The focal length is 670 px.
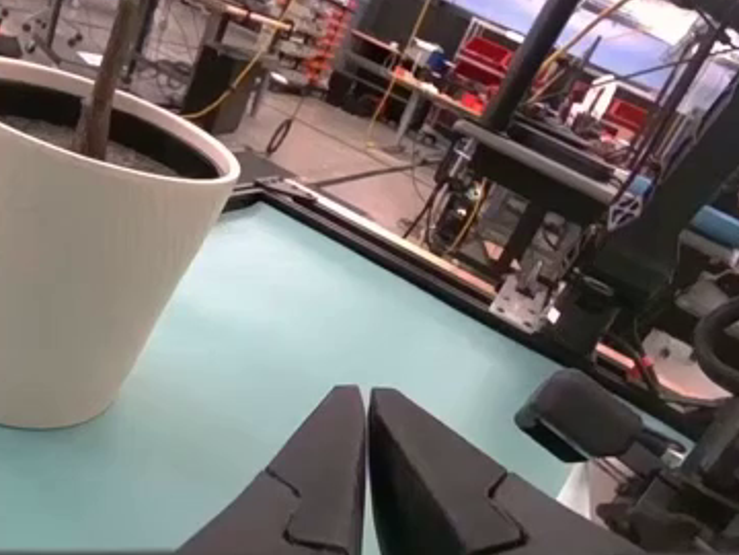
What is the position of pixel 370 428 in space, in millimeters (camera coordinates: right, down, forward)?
(0, 21, 92)

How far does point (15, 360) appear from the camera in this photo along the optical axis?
0.29 metres

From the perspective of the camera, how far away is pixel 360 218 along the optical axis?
35.93 inches

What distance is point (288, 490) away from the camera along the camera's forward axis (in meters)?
0.07

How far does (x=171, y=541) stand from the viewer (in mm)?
277

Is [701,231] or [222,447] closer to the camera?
[222,447]

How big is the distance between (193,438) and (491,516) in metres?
0.31

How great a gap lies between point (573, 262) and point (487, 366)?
0.17 metres

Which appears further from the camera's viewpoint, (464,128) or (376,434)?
(464,128)

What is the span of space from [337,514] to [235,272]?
54.2cm

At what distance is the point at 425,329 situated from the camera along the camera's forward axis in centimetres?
65.9

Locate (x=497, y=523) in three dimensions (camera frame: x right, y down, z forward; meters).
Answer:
(0.012, 0.023, 0.063)

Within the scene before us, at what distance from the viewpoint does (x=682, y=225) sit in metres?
0.62

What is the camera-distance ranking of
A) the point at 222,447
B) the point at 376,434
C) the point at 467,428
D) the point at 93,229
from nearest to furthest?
the point at 376,434
the point at 93,229
the point at 222,447
the point at 467,428

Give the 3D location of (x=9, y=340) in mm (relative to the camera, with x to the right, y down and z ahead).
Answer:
(-161, 28, 282)

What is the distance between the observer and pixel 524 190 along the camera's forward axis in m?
1.22

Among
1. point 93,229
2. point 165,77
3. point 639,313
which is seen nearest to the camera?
point 93,229

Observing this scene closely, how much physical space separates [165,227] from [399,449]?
9.01 inches

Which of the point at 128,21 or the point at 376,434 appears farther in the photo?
the point at 128,21

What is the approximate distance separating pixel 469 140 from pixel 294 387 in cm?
96.5

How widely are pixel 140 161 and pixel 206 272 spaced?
21.9cm

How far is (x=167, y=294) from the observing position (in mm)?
323

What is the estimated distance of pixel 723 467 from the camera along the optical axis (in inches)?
10.80
